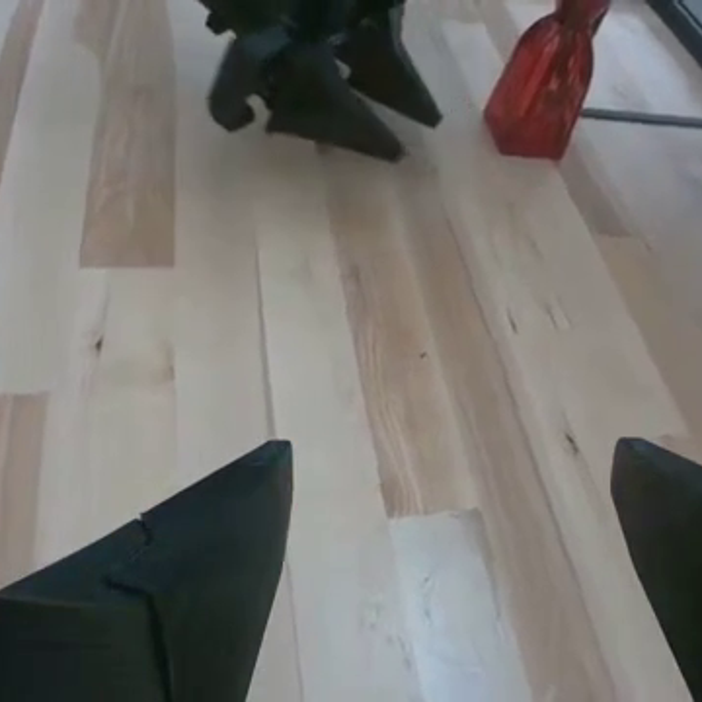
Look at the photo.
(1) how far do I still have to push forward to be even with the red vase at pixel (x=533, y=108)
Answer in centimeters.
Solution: 36.8 cm
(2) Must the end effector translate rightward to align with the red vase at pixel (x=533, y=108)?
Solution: yep
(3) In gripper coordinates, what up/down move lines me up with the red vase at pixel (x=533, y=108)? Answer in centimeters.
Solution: up 6.1 cm
